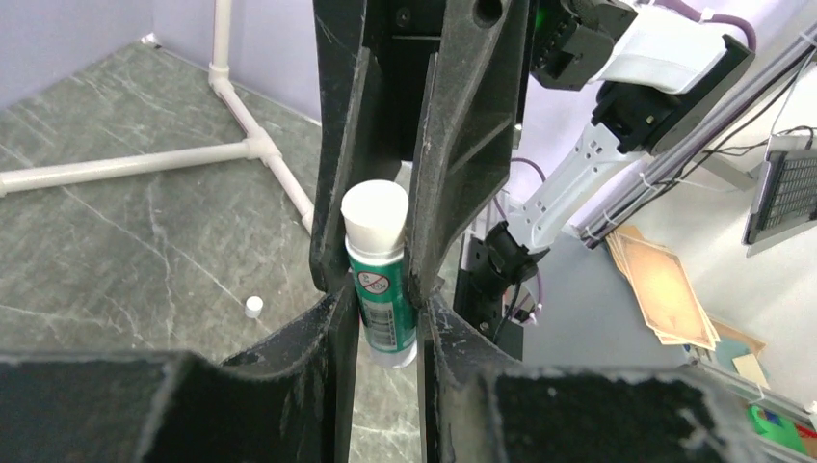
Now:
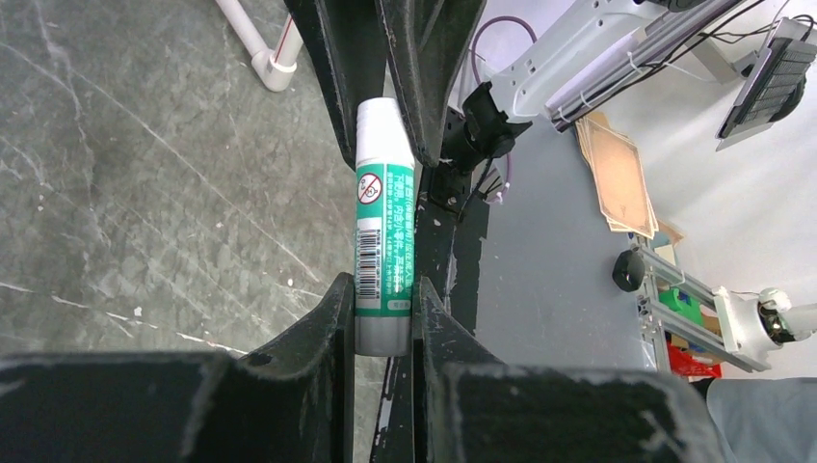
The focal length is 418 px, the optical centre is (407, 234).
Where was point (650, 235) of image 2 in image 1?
[711, 346]
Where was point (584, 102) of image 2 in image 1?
[608, 220]
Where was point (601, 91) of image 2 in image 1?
[622, 208]
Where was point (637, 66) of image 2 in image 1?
[651, 184]
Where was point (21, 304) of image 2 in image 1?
hidden
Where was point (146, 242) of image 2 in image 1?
hidden
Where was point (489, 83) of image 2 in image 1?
[506, 222]
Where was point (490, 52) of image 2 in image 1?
[513, 186]
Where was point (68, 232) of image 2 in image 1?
hidden
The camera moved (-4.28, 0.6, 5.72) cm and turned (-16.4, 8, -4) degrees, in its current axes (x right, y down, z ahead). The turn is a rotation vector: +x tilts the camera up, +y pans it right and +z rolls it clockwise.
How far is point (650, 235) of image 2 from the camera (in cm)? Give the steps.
Match in image 1: (711, 346)
Lens distortion: small
Without the rotation = (711, 346) rotated by (16.4, -8, 4) degrees = (617, 236)
Disparity in x = 617 - 650 = -33 px
Pixels from centre = 617 - 407 = 210 px
Depth = (focal length × move right - pixels from centre × move ahead) / disparity = (418 × (-4.28) - 210 × 5.72) / (-33) = (-1789.04 - 1201.2) / (-33) = -2990.24 / (-33) = 90.6 cm
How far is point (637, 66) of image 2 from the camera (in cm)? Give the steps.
Match in image 1: (651, 184)
Lens distortion: small
Without the rotation = (651, 184) rotated by (16.4, -8, 4) degrees = (599, 79)
Disparity in x = 599 - 637 = -38 px
Pixels from centre = 599 - 407 = 192 px
Depth = (focal length × move right - pixels from centre × move ahead) / disparity = (418 × (-4.28) - 192 × 5.72) / (-38) = (-1789.04 - 1098.24) / (-38) = -2887.28 / (-38) = 76.0 cm
